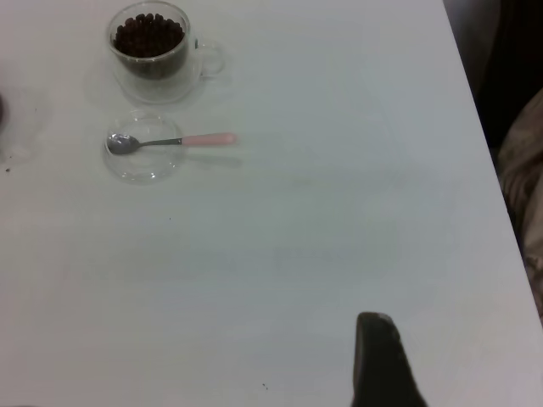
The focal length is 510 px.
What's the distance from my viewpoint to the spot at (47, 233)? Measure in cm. 50.9 cm
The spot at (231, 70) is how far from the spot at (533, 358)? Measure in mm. 431 mm
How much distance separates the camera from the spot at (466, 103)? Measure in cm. 58.8 cm
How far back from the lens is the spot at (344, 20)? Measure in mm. 649 mm
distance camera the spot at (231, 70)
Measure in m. 0.610 m
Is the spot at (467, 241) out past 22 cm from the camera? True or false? true
